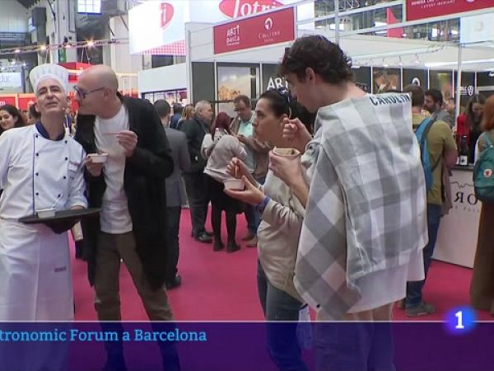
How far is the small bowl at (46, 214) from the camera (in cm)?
224.8
